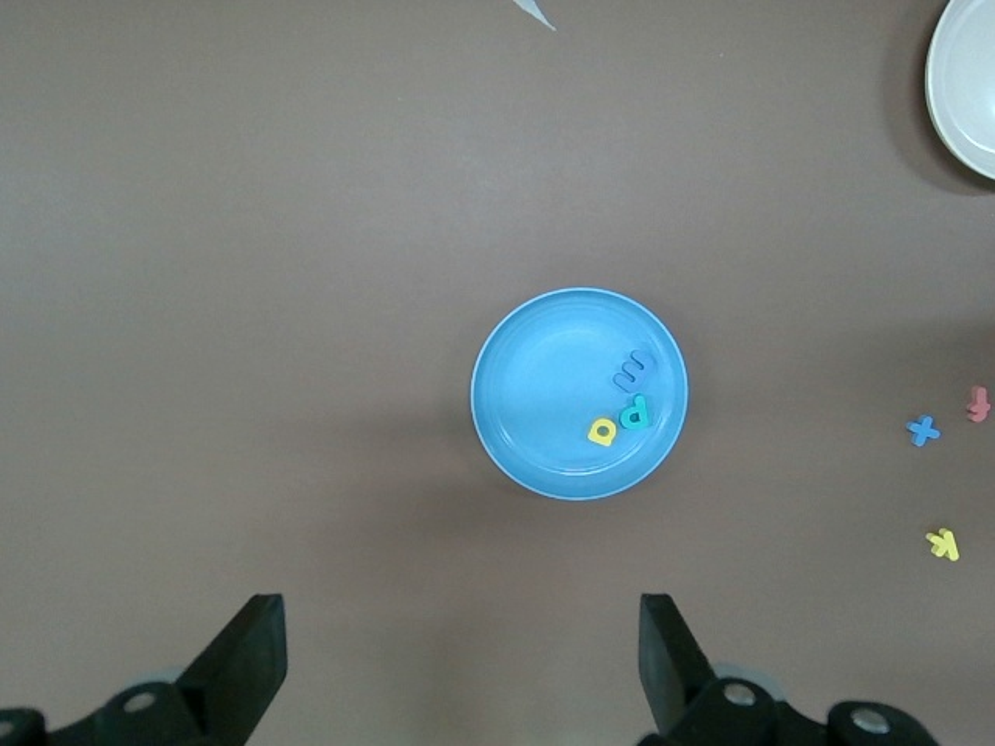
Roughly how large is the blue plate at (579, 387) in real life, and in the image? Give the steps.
Real size ≈ 19.6 cm
Edge pixels: (471, 393), (687, 393)
Size in pixels = 687 - 471 = 216 px
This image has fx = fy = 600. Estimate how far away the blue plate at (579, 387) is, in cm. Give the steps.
Distance = focal length * real size / size in pixels = 600 * 19.6 / 216 = 54.4 cm
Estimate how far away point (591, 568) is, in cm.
60.0
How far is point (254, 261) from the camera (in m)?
0.552
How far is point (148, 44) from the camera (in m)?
0.521
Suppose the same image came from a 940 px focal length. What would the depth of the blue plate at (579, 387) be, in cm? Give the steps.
Distance = focal length * real size / size in pixels = 940 * 19.6 / 216 = 85.3 cm
